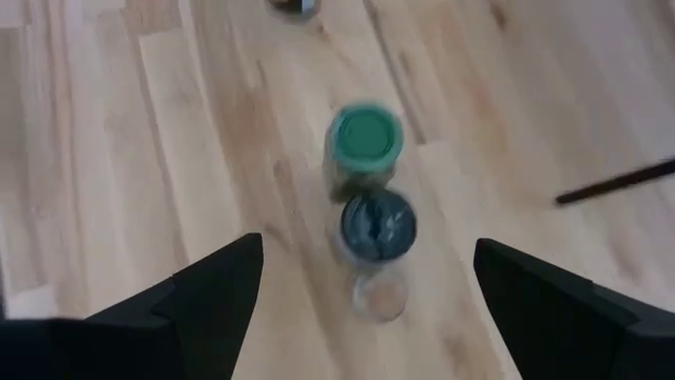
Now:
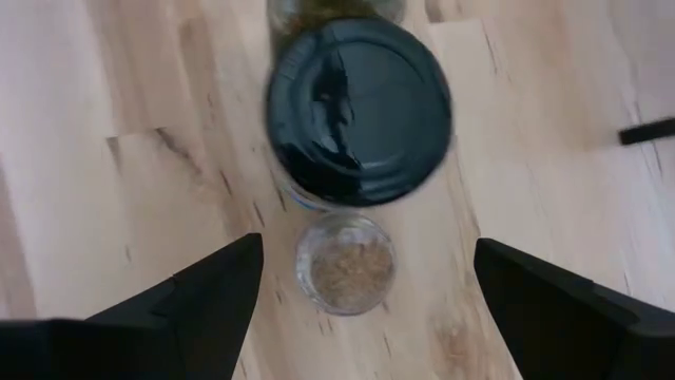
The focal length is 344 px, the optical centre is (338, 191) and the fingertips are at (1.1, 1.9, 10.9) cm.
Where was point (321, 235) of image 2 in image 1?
[365, 277]
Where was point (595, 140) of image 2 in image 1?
[539, 205]
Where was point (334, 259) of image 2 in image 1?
[373, 289]
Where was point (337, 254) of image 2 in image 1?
[373, 287]
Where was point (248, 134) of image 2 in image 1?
[315, 223]
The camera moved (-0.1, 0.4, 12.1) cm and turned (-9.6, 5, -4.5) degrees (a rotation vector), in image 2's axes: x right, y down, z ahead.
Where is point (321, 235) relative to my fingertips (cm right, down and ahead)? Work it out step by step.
Match in image 1: (365, 277)
Lens distortion: small
Without the rotation = (365, 277) rotated by (9.6, -5, 4.5) degrees = (330, 218)
Disparity in y = 218 - 235 = -17 px
Pixels from centre = 218 - 191 = 27 px
Depth = (focal length * move down - pixels from centre * move ahead) / disparity = (344 * 0.4 - 27 * 12.1) / (-17) = (137.6 - 326.7) / (-17) = -189.1 / (-17) = 11.1 cm
Right of the camera = (x - centre x) * depth / focal length = (321 - 338) * 11.1 / 344 = -0.5 cm
Down from the camera = (y - centre y) * depth / focal length = (235 - 191) * 11.1 / 344 = 1.4 cm
From the fingertips = (right, down, depth) - fingertips = (-0.5, 1.4, 11.1) - (1.1, 1.9, 10.9) = (-1.6, -0.5, 0.2) cm
Between the fingers? yes
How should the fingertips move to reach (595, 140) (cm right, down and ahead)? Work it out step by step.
Match in image 1: (539, 205)
Lens distortion: small
Without the rotation = (539, 205) rotated by (9.6, -5, 4.5) degrees = (502, 162)
Disparity in x = 502 - 595 = -93 px
Pixels from centre = 502 - 338 = 164 px
Depth = (focal length * move right - pixels from centre * move ahead) / disparity = (344 * (-0.1) - 164 * 12.1) / (-93) = (-34.4 - 1984.4) / (-93) = -2018.8 / (-93) = 21.7 cm
Right of the camera: about 16.4 cm
Down from the camera: about -3.3 cm
From the fingertips = (right, down, depth) - fingertips = (16.4, -3.3, 21.7) - (1.1, 1.9, 10.9) = (15.3, -5.2, 10.8) cm
Between the fingers? no
